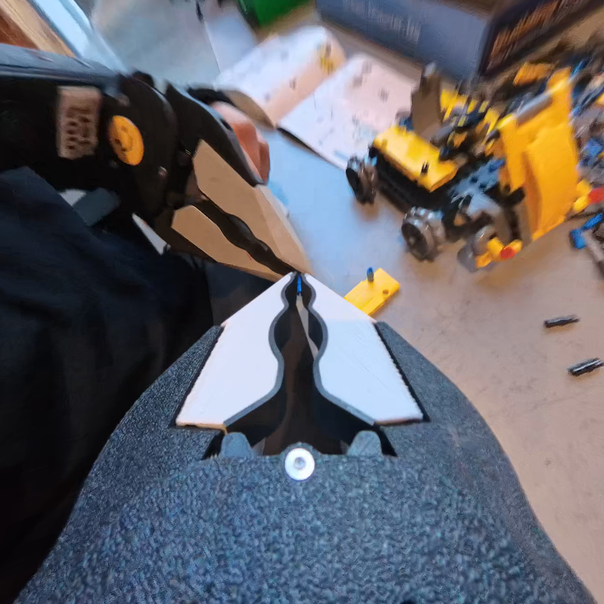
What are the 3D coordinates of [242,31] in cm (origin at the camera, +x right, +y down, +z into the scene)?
(-10.8, -48.8, 45.8)

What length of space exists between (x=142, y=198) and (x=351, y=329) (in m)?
0.170

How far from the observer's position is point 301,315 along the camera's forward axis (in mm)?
218

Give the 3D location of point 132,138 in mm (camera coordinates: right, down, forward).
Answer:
(-104, -100, 156)

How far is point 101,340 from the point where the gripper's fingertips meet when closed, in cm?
19.3

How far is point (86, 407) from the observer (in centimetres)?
20.3

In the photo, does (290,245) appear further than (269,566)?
Yes

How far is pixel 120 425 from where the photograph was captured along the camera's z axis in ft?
0.205

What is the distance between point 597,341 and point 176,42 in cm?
365.6

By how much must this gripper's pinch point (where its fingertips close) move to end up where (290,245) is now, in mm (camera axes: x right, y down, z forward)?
(-7, -21, 6)

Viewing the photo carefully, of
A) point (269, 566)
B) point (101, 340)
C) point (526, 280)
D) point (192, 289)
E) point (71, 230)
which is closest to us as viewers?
point (269, 566)

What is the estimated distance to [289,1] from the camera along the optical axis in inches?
16.54

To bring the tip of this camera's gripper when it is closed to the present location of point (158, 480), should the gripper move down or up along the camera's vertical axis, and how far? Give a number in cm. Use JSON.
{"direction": "down", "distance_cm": 5.1}

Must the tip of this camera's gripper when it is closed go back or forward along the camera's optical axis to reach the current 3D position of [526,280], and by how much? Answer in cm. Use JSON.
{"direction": "forward", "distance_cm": 2.6}

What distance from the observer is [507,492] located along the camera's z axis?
0.168ft

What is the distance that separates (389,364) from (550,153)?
0.524 feet

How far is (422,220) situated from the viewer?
18.0 cm

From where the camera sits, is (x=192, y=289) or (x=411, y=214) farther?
(x=192, y=289)

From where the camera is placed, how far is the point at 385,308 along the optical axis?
201mm

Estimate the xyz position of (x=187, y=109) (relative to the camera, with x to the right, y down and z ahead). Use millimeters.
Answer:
(-64, -108, 142)

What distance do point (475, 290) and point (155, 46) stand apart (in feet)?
12.495

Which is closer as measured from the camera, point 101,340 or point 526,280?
point 526,280

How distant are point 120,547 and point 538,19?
0.413 metres

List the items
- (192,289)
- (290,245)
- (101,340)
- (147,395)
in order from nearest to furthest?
(147,395) → (290,245) → (101,340) → (192,289)

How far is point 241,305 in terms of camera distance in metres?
0.335

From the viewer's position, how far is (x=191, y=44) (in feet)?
7.624

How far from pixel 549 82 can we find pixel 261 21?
1.486 feet
